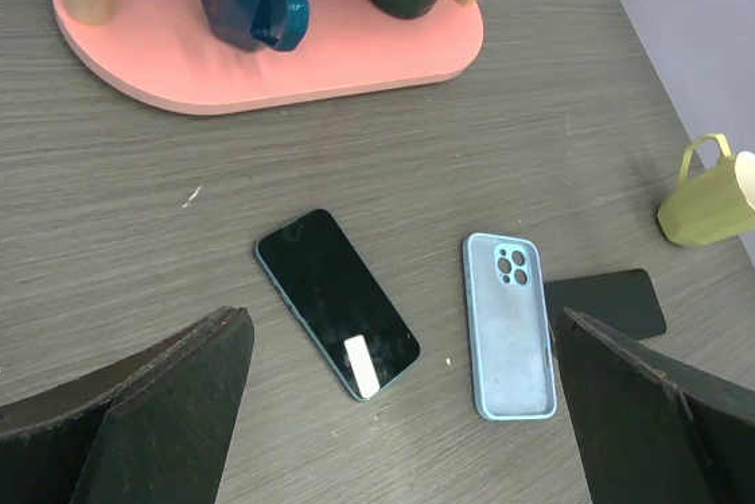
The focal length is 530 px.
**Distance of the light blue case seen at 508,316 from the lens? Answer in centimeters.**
48.2 cm

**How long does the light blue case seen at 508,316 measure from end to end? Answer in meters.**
0.167 m

